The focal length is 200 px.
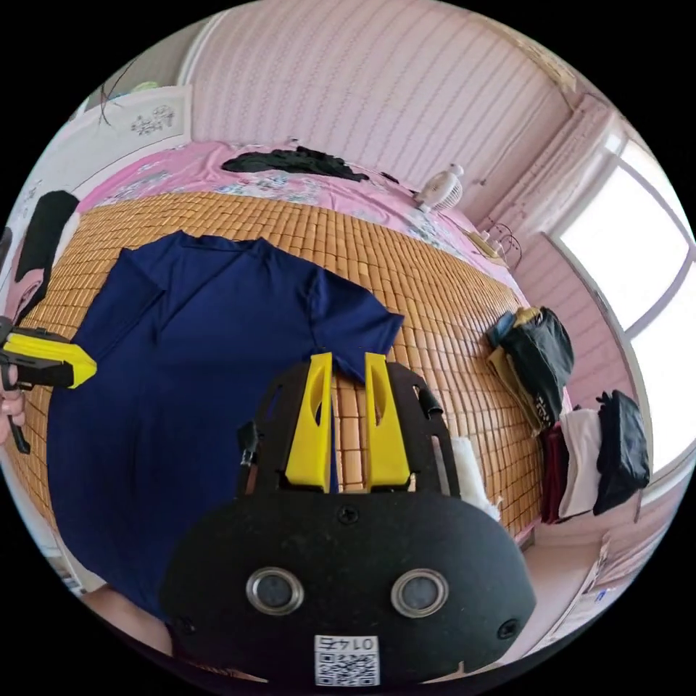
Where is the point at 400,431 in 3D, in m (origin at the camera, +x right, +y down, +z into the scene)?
(0.019, 0.029, 0.072)

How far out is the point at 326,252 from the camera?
1.413 ft

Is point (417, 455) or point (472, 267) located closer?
point (417, 455)

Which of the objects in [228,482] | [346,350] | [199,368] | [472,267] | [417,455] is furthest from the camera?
[472,267]

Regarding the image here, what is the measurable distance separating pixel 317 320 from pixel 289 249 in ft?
0.675

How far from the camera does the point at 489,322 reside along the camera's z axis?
0.551 metres

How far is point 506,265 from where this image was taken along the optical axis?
1.039 meters

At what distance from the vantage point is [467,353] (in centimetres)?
43.2

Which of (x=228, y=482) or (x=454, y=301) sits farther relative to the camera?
(x=454, y=301)

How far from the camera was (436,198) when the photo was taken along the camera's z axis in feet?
2.654

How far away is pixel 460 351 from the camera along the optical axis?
0.427 m

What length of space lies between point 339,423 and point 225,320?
22.6 centimetres

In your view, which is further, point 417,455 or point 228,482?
point 228,482

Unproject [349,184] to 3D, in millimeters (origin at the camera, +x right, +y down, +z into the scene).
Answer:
(2, -814, 767)

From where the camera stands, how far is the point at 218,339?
0.250 meters

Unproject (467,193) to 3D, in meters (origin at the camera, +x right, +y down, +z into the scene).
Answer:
(1.046, -1.428, 1.272)

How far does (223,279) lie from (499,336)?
640mm

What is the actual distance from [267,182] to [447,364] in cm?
86.4

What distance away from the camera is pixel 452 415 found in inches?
12.93

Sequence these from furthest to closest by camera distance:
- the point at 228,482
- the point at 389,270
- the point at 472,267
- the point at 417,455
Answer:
the point at 472,267
the point at 389,270
the point at 228,482
the point at 417,455

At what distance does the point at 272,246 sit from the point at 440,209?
102.7 cm

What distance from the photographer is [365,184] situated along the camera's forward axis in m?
0.838

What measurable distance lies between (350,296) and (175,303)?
30.8 cm
